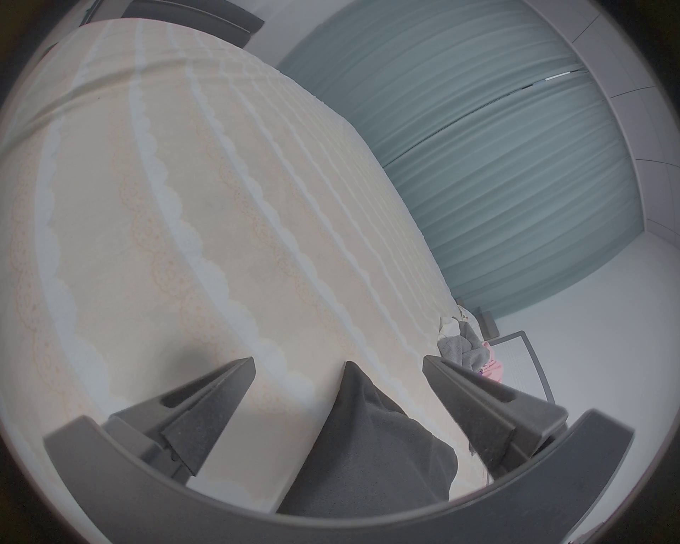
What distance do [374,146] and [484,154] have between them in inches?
33.23

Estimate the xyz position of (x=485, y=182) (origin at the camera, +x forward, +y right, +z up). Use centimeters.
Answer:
(105.4, 108.3, 66.3)

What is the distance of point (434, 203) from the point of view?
4.194 feet

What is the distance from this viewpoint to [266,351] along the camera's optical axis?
0.10 m

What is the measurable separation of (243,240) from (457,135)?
1.61 metres

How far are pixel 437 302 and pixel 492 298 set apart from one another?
4.299ft

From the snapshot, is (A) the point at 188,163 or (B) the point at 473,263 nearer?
(A) the point at 188,163

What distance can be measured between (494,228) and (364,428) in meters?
1.65

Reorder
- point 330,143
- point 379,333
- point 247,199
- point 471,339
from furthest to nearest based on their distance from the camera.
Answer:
1. point 471,339
2. point 330,143
3. point 379,333
4. point 247,199

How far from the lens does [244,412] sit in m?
0.07

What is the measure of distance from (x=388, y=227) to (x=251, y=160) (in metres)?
0.35

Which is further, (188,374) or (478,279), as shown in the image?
(478,279)

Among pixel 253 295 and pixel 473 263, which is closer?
pixel 253 295

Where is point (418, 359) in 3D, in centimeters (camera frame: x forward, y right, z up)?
(26.9, 12.9, -14.2)

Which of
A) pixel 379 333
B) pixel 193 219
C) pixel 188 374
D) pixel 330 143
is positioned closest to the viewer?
pixel 188 374

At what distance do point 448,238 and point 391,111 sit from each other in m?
1.11

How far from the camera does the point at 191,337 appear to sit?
73 mm

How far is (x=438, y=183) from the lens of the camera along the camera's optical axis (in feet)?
3.97

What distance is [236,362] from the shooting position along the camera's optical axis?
79 millimetres

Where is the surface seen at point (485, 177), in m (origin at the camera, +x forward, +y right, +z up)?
(1.038, 1.081, 0.699)

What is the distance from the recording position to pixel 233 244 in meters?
0.11

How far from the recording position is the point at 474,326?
1042 millimetres

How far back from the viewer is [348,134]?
0.69 m
